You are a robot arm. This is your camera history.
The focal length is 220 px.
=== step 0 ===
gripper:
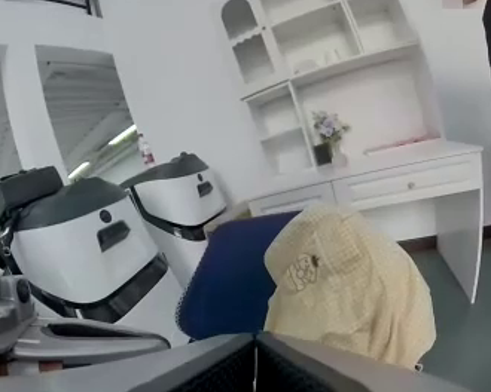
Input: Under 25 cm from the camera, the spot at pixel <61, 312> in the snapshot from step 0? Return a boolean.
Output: false
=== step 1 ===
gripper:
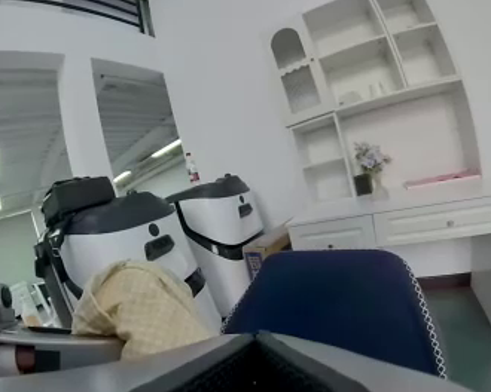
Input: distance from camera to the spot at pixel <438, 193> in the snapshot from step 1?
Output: It's roughly 75.6 cm from the lens.
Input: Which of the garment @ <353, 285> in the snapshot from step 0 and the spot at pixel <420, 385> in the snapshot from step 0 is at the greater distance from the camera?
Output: The garment @ <353, 285> in the snapshot from step 0.
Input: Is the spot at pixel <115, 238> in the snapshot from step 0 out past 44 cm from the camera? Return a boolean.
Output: true
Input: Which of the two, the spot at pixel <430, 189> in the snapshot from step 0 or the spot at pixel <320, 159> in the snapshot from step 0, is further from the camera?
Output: The spot at pixel <320, 159> in the snapshot from step 0 is further.
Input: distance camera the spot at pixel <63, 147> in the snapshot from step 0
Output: That's 368.1 cm.
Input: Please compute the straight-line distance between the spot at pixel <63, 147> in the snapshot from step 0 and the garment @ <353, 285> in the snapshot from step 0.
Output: 511.7 cm or so.
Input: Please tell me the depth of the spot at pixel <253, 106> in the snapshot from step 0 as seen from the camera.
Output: Looks like 128.5 cm.
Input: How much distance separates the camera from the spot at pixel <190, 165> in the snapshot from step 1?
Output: I'd estimate 139.3 cm.
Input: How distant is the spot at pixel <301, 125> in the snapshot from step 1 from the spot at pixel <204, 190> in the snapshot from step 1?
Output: About 66.3 cm.
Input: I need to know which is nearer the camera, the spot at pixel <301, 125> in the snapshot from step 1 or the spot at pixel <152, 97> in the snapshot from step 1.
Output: The spot at pixel <301, 125> in the snapshot from step 1 is in front.
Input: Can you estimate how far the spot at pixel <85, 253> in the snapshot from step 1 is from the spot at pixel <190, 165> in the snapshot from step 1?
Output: Somewhere around 85.3 cm.
